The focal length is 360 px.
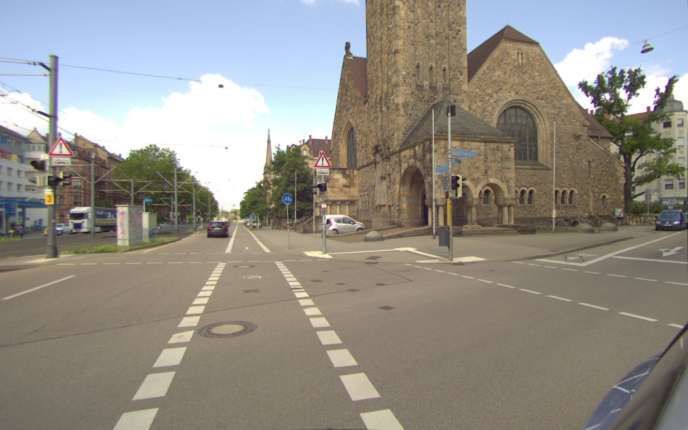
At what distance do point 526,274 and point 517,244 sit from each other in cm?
829

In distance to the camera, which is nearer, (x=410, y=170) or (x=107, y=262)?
(x=107, y=262)

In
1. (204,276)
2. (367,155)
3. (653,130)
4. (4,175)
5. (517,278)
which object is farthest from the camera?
(4,175)

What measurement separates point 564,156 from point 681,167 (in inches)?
1170

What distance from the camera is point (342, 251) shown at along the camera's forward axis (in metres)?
17.1

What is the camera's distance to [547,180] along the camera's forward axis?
36.1 meters

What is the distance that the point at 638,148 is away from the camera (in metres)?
55.2

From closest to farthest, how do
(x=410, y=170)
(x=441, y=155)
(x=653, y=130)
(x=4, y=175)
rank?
(x=441, y=155)
(x=410, y=170)
(x=653, y=130)
(x=4, y=175)

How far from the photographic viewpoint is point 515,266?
11.3 m

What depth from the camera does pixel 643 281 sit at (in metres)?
8.14

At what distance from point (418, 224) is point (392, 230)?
3255mm

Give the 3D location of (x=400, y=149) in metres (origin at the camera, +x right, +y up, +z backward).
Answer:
(4.96, 4.82, -29.07)

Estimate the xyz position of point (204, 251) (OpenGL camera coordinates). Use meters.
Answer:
(-6.73, -1.93, -17.70)

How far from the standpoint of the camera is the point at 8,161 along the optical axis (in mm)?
69649

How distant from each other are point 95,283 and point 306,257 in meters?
7.76

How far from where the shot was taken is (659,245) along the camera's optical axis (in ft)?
55.9

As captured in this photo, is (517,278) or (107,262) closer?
(517,278)

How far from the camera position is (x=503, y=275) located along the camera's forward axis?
31.3 ft

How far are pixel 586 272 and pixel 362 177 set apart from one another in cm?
2911

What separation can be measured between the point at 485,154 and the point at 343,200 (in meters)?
17.0

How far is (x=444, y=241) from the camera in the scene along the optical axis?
44.4 feet

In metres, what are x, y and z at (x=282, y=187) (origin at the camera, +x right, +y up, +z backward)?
(-8.38, 3.31, -52.03)

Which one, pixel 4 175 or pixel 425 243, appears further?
pixel 4 175
